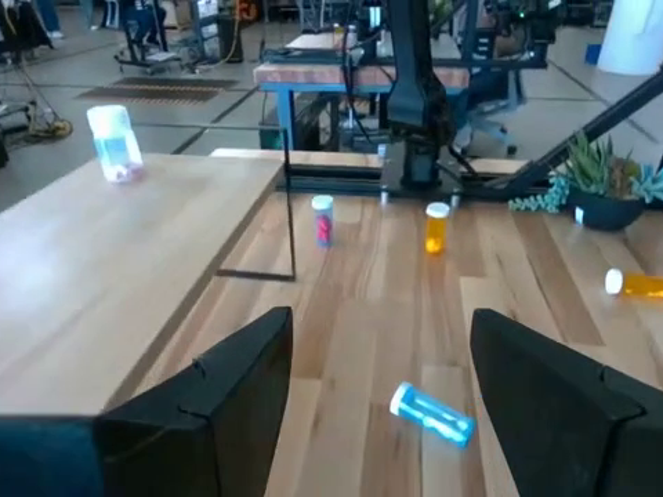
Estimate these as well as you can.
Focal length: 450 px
Input: what is distance of the spot at pixel [334, 320] to the camera
Round it. Answer in a sentence.
Output: The spot at pixel [334, 320] sits 18 in from the camera.
Input: distance camera the spot at pixel [286, 424]
Round it. Answer in a sentence.
Output: The spot at pixel [286, 424] has a depth from the camera of 14 in.
Input: What depth does the camera see the spot at pixel [391, 395] at? Round it. Answer in a sentence.
Output: The spot at pixel [391, 395] lies at roughly 15 in from the camera.
Input: Is the separation between the spot at pixel [149, 318] and the camera under 5 in?
Output: No
Input: Is it the spot at pixel [449, 441] or the spot at pixel [421, 93] that's closer to the camera? Answer in a sentence.
Output: Of the spot at pixel [449, 441] and the spot at pixel [421, 93], the camera is closer to the spot at pixel [449, 441].
Input: Is the spot at pixel [446, 138] nearer than 10 in to the camera or not?
Output: No
